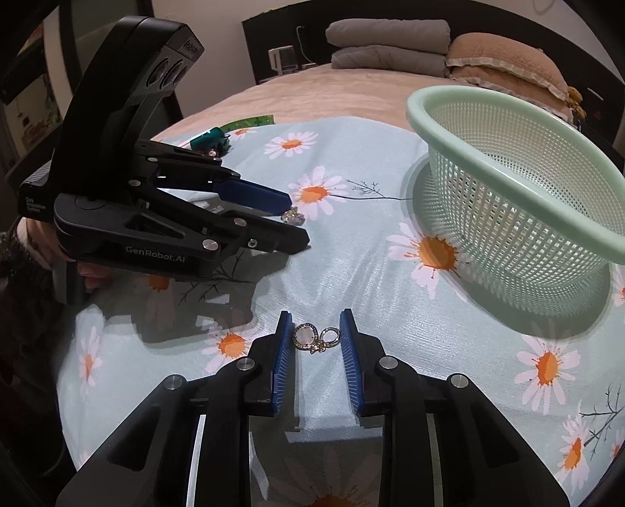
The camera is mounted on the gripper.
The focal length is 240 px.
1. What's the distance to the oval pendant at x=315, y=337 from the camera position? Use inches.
4.5 in
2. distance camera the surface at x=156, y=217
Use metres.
0.084 m
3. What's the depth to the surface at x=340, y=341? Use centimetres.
11.2 cm
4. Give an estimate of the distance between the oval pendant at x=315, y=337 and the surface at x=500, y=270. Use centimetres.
11.9 cm
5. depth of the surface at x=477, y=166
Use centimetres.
7.5 cm
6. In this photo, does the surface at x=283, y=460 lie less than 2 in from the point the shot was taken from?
no
